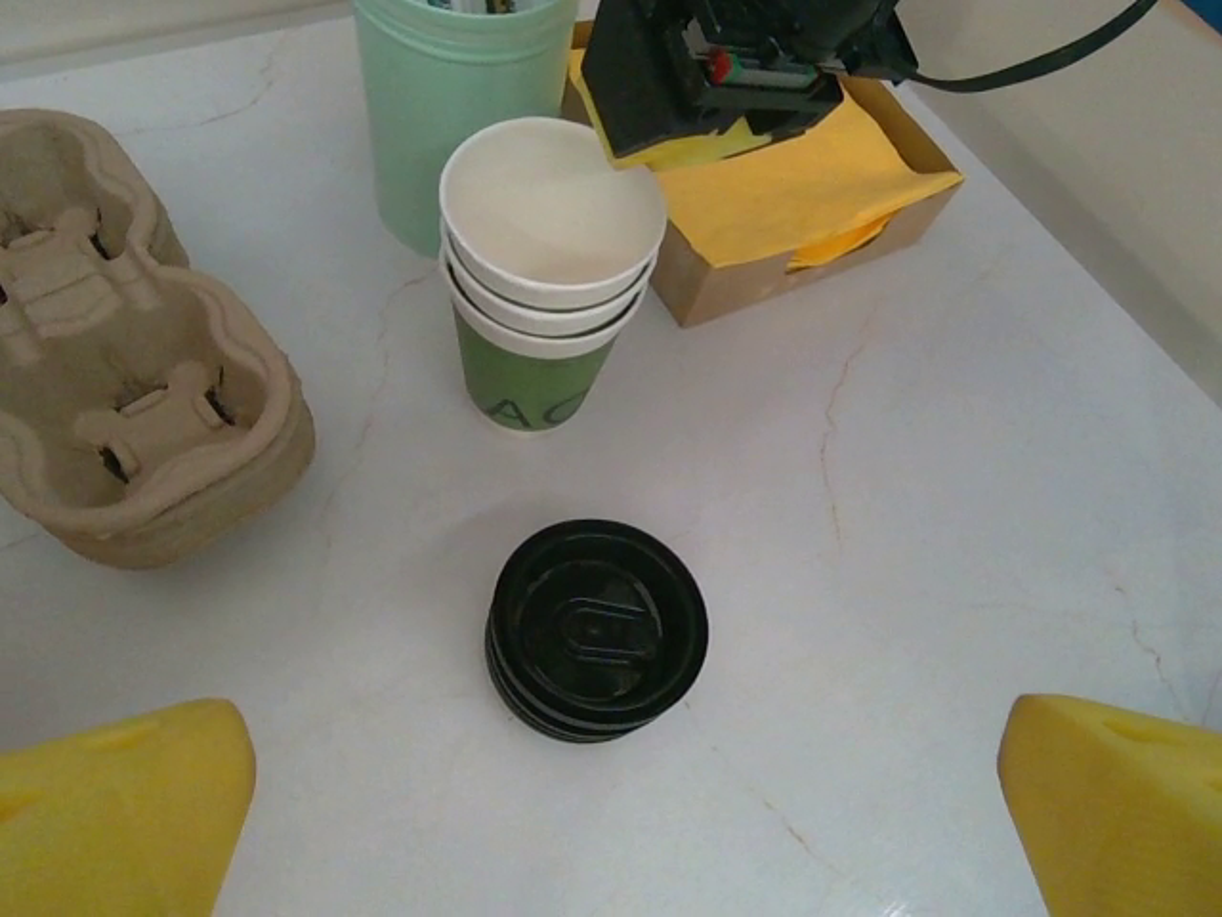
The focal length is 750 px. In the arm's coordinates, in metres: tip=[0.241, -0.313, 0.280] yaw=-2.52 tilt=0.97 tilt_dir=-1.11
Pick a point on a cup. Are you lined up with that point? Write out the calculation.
Cup: at (527, 383)
Where the gripper would land if lowered straight down: (494, 829)
Gap right in the picture ≈ -0.001 m
Gap up in the picture ≈ 0.184 m
Picture right, in the arm's axes = (cos(yaw), sin(yaw)) = (cos(-2.52), sin(-2.52)) = (-0.813, -0.582)
Picture up, in the arm's axes = (-sin(yaw), cos(yaw)) = (0.582, -0.813)
Move = gap right × picture right + gap up × picture up = -0.001 × (-0.813, -0.582) + 0.184 × (0.582, -0.813) = (0.108, -0.149) m
New position = tip + move = (0.241, -0.313) + (0.108, -0.149) = (0.349, -0.462) m
Length of the move = √(0.108² + (-0.149)²) = 0.184 m
Lined up (within 0.02 m)? 0.184 ≥ 0.02, so no
